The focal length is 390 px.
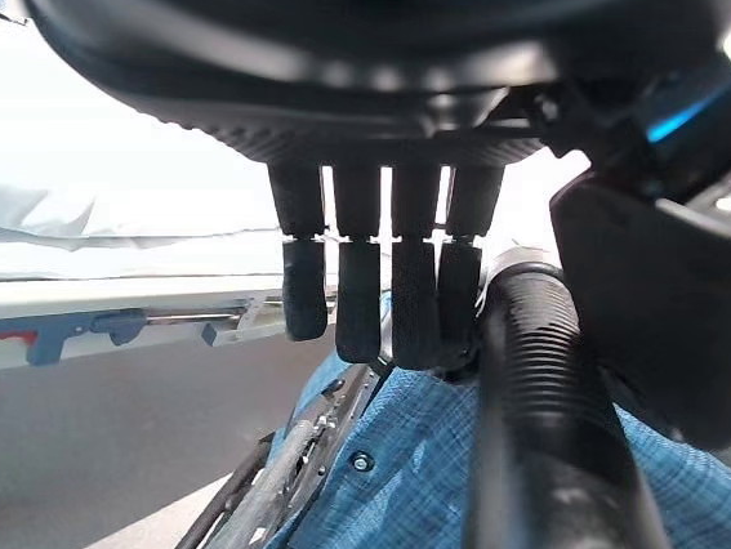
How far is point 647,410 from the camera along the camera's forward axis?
0.222ft

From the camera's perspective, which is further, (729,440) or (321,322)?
(321,322)

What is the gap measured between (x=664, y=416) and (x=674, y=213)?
3.9 centimetres

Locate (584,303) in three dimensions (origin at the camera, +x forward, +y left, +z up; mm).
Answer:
(69, -41, -5)

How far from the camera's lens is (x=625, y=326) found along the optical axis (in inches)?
2.51

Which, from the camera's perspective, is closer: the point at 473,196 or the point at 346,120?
the point at 346,120

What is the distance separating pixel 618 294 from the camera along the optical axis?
63 mm

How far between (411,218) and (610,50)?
63 mm

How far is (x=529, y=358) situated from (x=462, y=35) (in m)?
0.053

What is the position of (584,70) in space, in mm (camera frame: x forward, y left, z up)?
(50, -28, 26)

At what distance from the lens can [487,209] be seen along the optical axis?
0.105 meters

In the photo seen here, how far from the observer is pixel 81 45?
55 millimetres

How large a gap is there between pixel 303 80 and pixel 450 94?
1.9cm

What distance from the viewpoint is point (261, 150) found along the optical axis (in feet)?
0.237

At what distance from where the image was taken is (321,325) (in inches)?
4.68

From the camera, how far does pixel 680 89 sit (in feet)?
0.164

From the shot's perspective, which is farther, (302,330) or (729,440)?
(302,330)
